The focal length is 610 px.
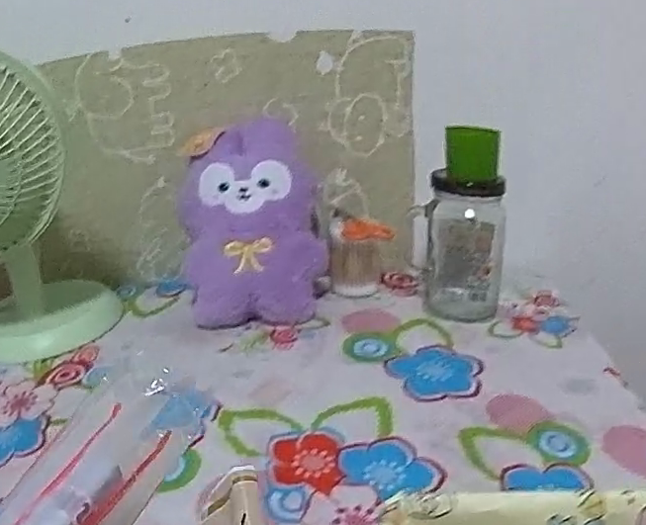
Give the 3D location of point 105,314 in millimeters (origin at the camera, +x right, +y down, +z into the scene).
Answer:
(-225, 49, 608)

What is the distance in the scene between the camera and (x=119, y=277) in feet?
2.361

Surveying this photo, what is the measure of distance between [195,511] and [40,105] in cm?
34.6

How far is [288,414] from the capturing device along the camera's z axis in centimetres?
44.7

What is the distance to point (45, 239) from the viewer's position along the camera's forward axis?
2.287ft

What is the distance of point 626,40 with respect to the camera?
63.4 centimetres

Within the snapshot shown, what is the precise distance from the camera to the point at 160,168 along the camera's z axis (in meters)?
0.679

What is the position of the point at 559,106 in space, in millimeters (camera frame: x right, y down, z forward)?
(273, -196, 664)

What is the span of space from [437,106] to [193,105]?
0.265 meters

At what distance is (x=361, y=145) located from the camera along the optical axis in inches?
26.77

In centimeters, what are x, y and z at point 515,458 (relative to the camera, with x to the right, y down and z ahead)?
(13.7, 12.9, 39.4)

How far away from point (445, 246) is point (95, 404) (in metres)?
0.475

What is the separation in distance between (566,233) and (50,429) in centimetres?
61.0

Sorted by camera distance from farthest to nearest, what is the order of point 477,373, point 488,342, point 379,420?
point 488,342 → point 477,373 → point 379,420

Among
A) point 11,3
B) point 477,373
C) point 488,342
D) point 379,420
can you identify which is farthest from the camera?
point 11,3

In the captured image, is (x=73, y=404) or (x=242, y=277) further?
(x=242, y=277)

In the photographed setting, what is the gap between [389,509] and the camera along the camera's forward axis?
0.215 meters

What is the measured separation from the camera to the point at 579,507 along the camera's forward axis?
0.218 m

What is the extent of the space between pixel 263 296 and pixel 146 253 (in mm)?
207

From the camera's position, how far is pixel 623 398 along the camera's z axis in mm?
464

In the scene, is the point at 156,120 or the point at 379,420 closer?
the point at 379,420

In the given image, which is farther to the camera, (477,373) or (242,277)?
(242,277)

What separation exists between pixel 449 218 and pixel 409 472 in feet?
0.868
